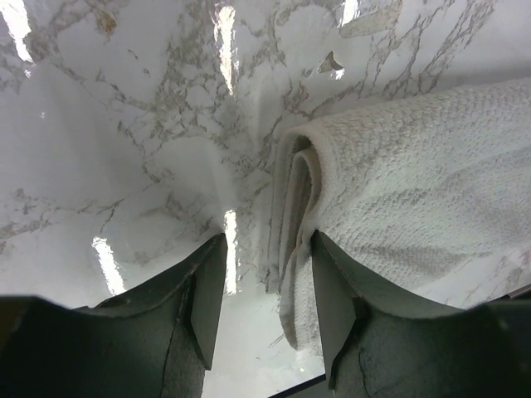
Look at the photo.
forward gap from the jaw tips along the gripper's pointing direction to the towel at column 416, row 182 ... 0.024 m
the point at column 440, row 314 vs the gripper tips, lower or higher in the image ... lower
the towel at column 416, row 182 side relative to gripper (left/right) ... right
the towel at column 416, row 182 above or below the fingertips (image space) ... above
